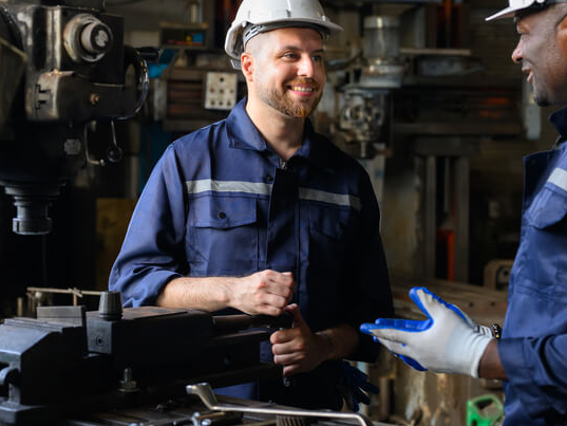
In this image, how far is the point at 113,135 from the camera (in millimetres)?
1711

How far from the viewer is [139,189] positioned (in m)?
6.91

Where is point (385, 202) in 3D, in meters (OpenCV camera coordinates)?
(0.69, -0.07, 5.99)

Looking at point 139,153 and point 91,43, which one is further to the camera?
point 139,153

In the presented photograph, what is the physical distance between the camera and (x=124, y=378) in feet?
4.67

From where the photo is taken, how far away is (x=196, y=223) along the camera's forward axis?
195 cm

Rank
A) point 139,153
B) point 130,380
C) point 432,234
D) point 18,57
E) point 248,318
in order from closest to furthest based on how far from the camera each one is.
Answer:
point 18,57, point 130,380, point 248,318, point 432,234, point 139,153

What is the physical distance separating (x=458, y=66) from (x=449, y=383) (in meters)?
2.34

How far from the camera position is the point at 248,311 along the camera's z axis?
173cm

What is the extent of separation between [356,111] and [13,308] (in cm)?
221

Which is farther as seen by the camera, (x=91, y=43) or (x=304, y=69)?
(x=304, y=69)

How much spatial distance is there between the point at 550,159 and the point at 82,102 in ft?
2.51

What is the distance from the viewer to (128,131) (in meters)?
7.29

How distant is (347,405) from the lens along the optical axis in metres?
2.07

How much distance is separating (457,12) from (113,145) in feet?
14.7

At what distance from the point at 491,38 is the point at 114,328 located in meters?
8.26

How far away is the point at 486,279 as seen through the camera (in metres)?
6.00

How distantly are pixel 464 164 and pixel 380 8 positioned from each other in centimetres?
217

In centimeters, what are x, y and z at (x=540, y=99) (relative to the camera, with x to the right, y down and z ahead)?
(41, -18, 141)

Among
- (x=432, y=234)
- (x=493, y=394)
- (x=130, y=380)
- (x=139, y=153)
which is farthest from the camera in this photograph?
(x=139, y=153)

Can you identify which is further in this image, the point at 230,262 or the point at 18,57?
the point at 230,262

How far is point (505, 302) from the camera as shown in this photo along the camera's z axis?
15.8 feet

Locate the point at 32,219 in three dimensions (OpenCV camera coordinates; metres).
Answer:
(-0.45, 0.01, 1.62)
